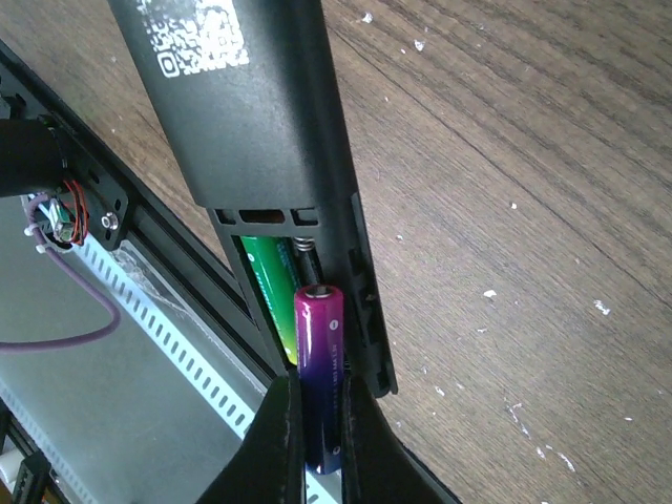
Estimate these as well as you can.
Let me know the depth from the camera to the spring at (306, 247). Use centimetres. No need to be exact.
9 cm.

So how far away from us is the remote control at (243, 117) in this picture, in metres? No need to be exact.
0.07 m.

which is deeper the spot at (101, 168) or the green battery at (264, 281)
The spot at (101, 168).

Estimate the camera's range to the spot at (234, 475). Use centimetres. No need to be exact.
6 cm.

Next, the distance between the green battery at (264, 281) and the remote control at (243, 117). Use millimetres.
40 mm.

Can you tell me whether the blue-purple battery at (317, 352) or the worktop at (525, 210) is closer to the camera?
The blue-purple battery.

